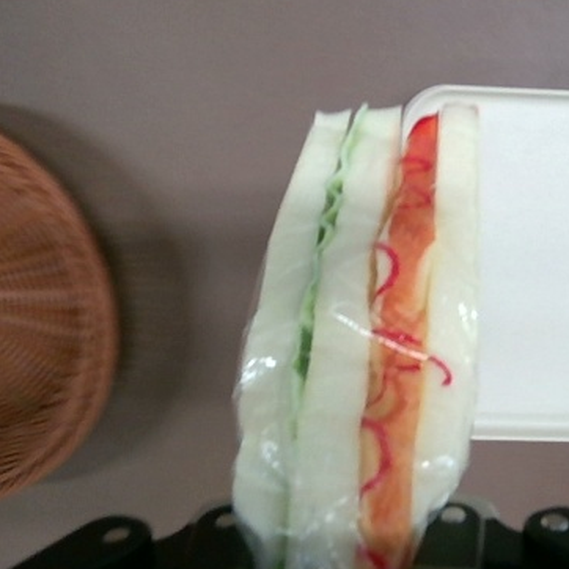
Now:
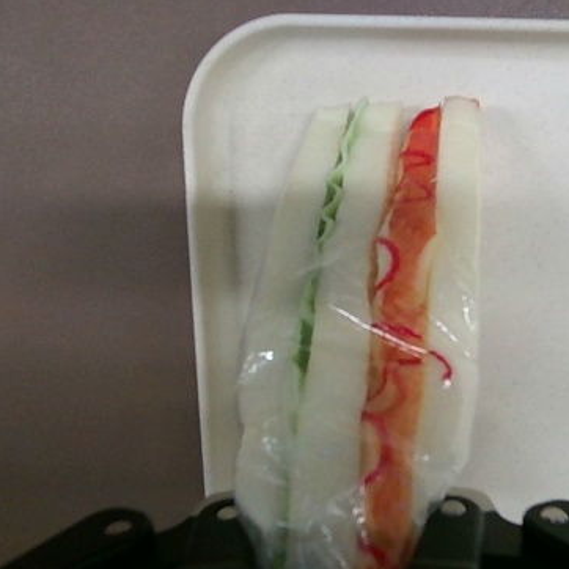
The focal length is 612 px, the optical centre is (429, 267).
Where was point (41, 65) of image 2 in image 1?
[325, 103]
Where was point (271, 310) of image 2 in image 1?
moved
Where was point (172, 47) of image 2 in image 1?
[388, 96]
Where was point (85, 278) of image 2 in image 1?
hidden
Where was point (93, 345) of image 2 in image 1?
hidden
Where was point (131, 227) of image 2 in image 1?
hidden
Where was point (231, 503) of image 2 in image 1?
on the gripper
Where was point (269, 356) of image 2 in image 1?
moved
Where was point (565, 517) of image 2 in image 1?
on the gripper
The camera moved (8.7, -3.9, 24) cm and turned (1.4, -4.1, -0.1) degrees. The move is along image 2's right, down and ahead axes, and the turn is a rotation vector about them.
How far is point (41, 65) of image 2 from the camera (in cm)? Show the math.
Same point in image 1: (325, 103)
Lens distortion: small
With the camera's turn undone = (325, 103) rotated by (-1.4, 4.1, 0.1) degrees = (370, 120)
Parallax in x = 370 - 41 = 329 px
Pixels from centre = 370 - 429 = -59 px
Depth = (focal length · move right - pixels from centre · move ahead) / parallax = (612 · 8.7 - (-59) · 24) / 329 = (5324.4 - (-1416)) / 329 = 6740.4 / 329 = 20.5 cm
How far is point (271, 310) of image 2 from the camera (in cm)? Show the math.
Same point in image 1: it moved, so can't triangulate
Estimated depth ≈ 13.3 cm
